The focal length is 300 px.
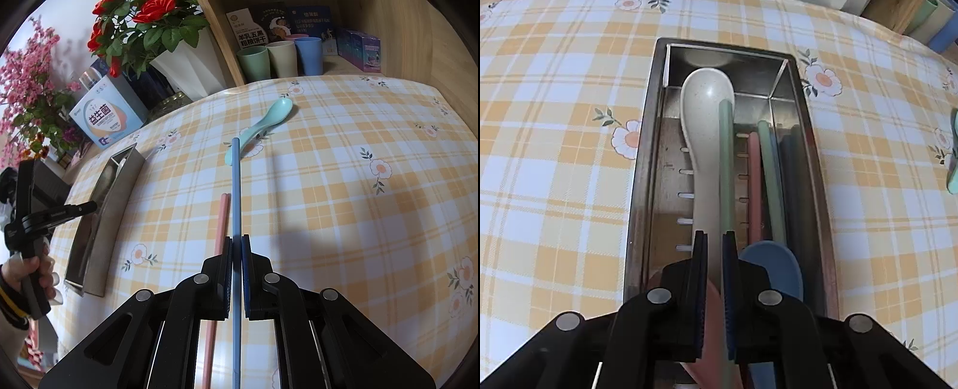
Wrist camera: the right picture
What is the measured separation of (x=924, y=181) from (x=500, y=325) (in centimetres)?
33.7

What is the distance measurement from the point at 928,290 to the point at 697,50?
0.251 m

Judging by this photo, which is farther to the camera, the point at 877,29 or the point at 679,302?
the point at 877,29

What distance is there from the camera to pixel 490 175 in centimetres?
15.5

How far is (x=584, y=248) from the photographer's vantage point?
154 mm

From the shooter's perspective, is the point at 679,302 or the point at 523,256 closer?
the point at 679,302

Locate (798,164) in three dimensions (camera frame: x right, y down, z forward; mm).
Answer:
(46, -17, 169)

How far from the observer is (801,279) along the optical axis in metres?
0.141

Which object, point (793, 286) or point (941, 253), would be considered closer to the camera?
point (793, 286)

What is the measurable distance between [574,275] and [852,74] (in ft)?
0.969

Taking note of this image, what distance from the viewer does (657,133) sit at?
160 millimetres

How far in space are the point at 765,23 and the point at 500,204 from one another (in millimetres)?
285

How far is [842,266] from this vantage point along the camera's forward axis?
0.587 feet

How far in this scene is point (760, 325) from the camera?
74 millimetres

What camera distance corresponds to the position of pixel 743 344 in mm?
67

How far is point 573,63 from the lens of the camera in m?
0.203

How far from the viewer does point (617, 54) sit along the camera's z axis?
21.5 cm

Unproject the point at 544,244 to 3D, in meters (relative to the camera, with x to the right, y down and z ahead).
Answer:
(-0.100, 0.031, 0.148)

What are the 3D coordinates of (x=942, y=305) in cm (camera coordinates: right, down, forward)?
(18.2, 9.6, 17.9)

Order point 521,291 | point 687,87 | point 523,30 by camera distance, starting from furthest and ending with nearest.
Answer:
point 523,30 → point 687,87 → point 521,291

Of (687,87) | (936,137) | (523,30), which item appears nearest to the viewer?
(687,87)

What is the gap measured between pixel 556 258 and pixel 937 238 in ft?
0.930
